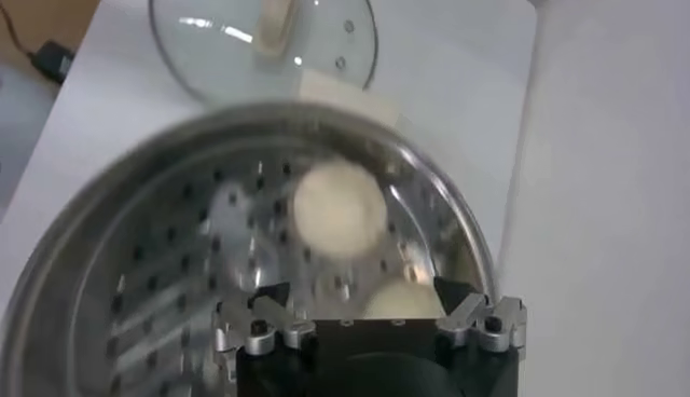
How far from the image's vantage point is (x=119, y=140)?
383mm

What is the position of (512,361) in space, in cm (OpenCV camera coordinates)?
(6.7, 6.4, 14.3)

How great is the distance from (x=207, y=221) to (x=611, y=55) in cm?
57.5

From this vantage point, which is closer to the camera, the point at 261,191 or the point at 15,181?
the point at 261,191

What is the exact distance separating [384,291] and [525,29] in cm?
55.6

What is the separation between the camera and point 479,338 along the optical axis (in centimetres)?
15.3

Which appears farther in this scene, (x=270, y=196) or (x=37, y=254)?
(x=270, y=196)

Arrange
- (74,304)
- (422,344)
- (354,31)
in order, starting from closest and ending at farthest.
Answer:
(422,344) → (74,304) → (354,31)

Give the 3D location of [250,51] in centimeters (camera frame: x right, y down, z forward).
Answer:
(-12.1, -19.1, 43.9)

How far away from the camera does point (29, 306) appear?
0.171 meters

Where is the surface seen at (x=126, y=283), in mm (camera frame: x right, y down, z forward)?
(-153, 54, 244)

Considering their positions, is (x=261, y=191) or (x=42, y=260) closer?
(x=42, y=260)

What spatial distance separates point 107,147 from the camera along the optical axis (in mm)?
379

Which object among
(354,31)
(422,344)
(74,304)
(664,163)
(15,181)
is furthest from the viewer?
(15,181)

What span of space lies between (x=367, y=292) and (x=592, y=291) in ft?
0.987

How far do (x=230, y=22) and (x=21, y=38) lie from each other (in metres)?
0.952

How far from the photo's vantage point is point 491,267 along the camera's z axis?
28.1 centimetres

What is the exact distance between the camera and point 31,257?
0.173 metres

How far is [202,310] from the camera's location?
0.851ft

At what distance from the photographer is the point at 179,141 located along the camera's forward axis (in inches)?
7.91

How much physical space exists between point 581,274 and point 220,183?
433 mm

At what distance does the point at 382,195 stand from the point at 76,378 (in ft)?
0.794

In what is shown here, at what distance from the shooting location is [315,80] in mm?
259
